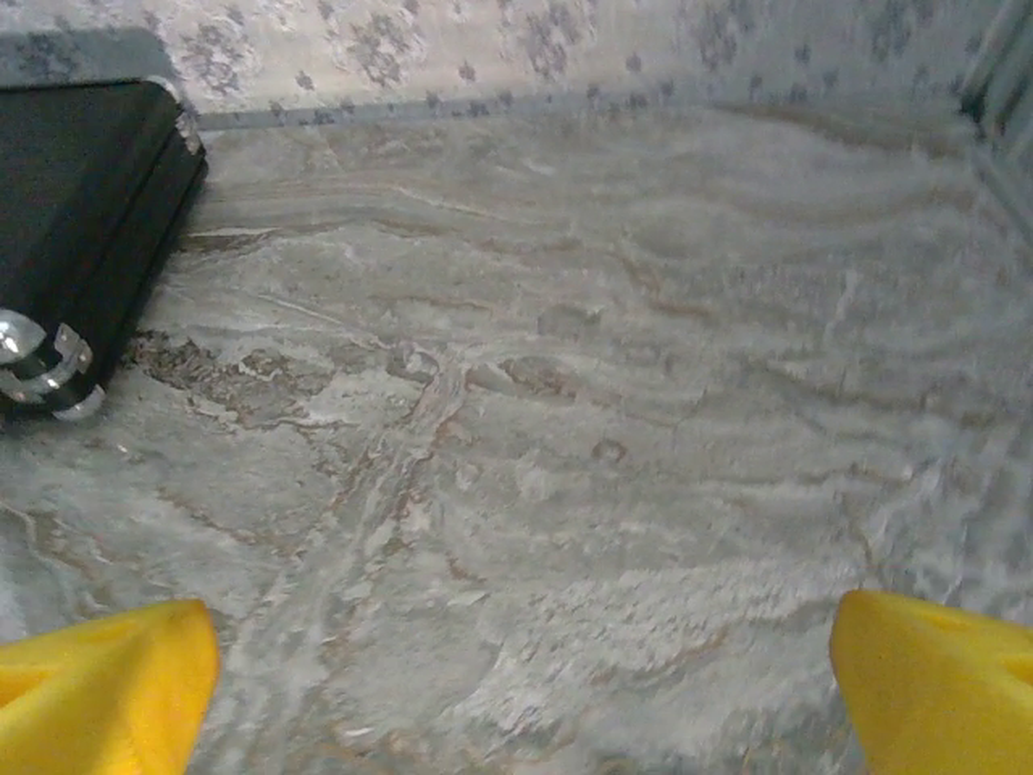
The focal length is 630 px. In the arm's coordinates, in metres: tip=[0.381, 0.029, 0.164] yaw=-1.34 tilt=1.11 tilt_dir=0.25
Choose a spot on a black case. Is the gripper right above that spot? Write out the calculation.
Black case: pixel (75, 178)
Going straight down, the gripper lands at: (550, 767)
Offset right in the picture ~ -0.214 m
Offset up in the picture ~ 0.235 m
Picture right, in the arm's axes = (cos(yaw), sin(yaw)) = (cos(-1.34), sin(-1.34)) = (0.229, -0.973)
Picture up, in the arm's axes = (-sin(yaw), cos(yaw)) = (0.973, 0.229)
Move = offset right * picture right + offset up * picture up = -0.214 * (0.229, -0.973) + 0.235 * (0.973, 0.229) = (0.180, 0.262) m
Goal = tip + move = (0.381, 0.029) + (0.180, 0.262) = (0.561, 0.291) m
Distance to move = sqrt(0.180**2 + 0.262**2) = 0.318 m
Lined up (within 0.02 m)? 0.318 >= 0.02, so no
